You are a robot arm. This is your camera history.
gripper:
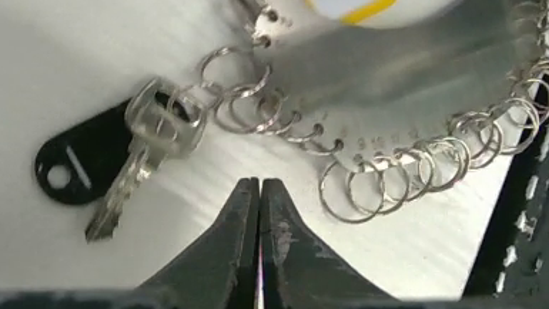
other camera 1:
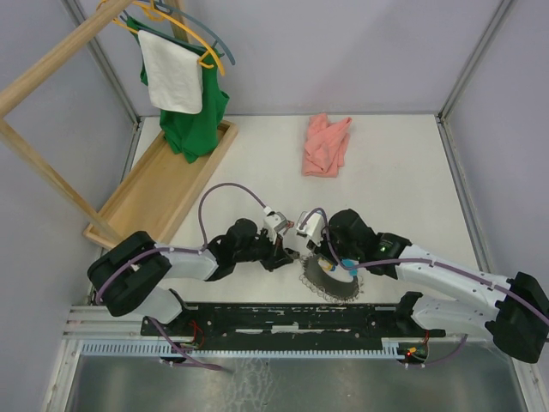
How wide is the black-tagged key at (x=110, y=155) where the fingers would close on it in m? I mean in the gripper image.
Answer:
0.028
